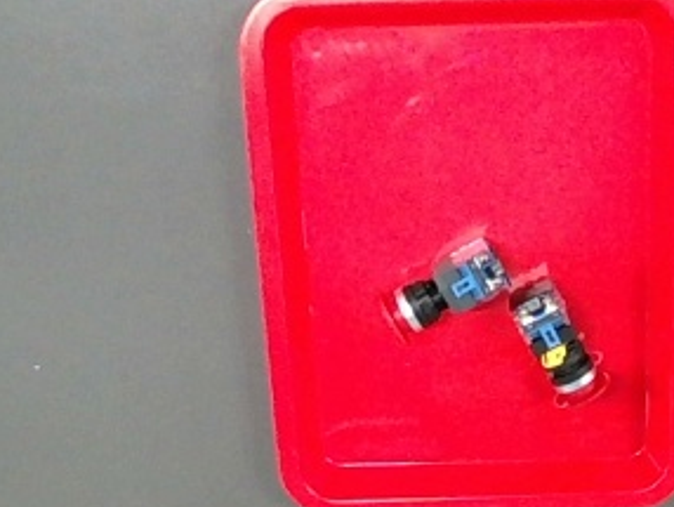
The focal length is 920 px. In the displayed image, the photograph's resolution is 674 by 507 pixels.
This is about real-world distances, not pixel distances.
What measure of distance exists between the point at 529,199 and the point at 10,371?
355mm

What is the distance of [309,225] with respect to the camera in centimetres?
58.2

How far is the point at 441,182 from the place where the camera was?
0.56 meters

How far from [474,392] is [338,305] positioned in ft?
0.34

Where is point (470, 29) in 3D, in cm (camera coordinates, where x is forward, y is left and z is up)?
(54.0, -7.9, 13.3)

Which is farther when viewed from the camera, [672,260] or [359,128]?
[359,128]

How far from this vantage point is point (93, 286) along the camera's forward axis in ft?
2.01

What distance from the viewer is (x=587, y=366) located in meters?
0.54

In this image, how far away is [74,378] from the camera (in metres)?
0.63

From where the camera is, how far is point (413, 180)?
566 millimetres

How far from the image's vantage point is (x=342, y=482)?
0.60m

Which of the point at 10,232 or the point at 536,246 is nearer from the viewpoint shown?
the point at 536,246

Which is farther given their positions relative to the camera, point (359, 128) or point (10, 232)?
point (10, 232)

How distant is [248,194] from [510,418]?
0.724ft

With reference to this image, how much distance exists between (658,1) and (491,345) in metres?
0.23

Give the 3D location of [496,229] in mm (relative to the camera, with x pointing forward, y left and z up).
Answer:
(564, -100, 15)

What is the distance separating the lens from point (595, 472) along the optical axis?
579 mm

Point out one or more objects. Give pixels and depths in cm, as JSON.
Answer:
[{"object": "red tray", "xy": [434, 97], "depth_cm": 55.2}]
